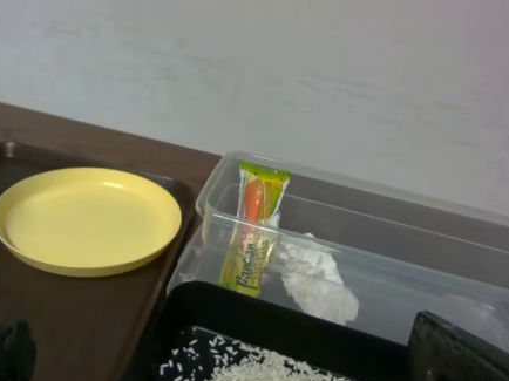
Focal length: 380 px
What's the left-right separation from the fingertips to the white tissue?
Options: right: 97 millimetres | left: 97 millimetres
right: 97 millimetres

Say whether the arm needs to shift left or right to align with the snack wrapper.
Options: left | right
right

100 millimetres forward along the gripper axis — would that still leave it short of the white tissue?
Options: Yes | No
Yes

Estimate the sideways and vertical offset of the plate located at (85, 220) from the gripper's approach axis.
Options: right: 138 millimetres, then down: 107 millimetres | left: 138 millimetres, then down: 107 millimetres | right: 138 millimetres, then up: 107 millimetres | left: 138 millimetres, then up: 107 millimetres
left: 138 millimetres, then down: 107 millimetres

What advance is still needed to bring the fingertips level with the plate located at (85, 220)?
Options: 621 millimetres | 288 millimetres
288 millimetres

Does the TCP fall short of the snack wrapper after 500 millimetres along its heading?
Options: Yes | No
No

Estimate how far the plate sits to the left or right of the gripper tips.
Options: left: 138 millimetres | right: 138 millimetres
left: 138 millimetres

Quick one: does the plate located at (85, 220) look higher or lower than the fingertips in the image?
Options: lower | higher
higher

